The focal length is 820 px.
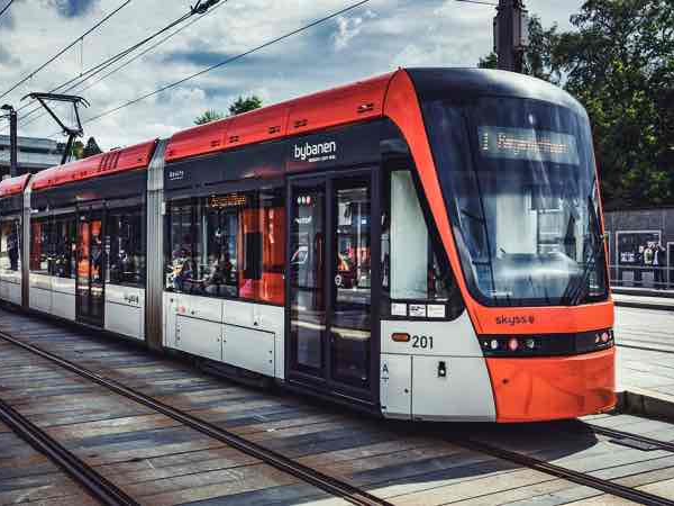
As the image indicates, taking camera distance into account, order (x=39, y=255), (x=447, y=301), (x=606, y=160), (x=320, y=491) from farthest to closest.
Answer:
(x=606, y=160) > (x=39, y=255) > (x=447, y=301) > (x=320, y=491)

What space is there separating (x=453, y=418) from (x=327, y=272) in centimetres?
190

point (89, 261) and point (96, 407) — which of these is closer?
point (96, 407)

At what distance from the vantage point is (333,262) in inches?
313

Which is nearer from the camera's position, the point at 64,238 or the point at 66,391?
the point at 66,391

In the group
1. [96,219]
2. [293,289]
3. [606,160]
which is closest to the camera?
[293,289]

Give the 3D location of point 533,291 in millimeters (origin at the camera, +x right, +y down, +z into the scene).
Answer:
(1651, 327, 7011)

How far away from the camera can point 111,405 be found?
28.9 ft

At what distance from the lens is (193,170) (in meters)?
11.0

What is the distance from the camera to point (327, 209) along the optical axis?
810cm

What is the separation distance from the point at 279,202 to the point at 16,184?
41.5ft

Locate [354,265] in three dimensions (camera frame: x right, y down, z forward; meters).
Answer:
(0.16, 0.12, 7.70)

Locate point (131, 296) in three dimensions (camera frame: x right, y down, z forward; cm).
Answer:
(-321, 68, 1277)

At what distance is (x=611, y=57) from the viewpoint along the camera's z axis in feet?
155

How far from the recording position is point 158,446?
7.08 meters

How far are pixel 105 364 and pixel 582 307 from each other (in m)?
7.17

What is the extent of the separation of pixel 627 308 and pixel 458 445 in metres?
16.1

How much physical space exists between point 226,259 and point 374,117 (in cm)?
318

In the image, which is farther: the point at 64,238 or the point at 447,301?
the point at 64,238

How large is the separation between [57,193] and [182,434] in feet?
33.3

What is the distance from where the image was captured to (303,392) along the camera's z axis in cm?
844

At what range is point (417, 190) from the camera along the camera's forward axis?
7.13 meters

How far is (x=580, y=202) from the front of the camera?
292 inches
